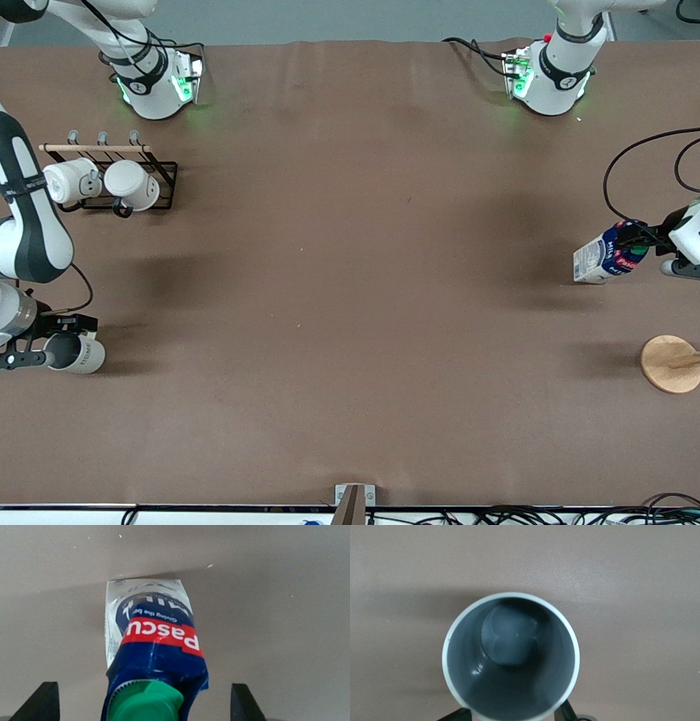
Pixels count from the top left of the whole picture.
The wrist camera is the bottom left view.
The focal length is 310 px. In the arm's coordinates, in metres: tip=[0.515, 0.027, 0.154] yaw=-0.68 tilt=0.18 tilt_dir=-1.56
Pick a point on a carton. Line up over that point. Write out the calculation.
Carton: at (150, 655)
Spot straight below the gripper: (144, 702)
Error right in the image ≈ 0.003 m
Error up in the image ≈ 0.033 m
Image right, in the arm's axes = (cos(yaw), sin(yaw)) = (cos(-0.68), sin(-0.68)) = (0.778, -0.629)
Image up, in the arm's axes = (-sin(yaw), cos(yaw)) = (0.629, 0.778)
Move = error right × image right + error up × image up = 0.003 × (0.778, -0.629) + 0.033 × (0.629, 0.778) = (0.023, 0.024) m
Goal = tip + move = (0.515, 0.027) + (0.023, 0.024) = (0.538, 0.051) m
Length of the move = √(0.023² + 0.024²) = 0.033 m
Lined up before the move (within 0.02 m)? 0.033 ≥ 0.02, so no
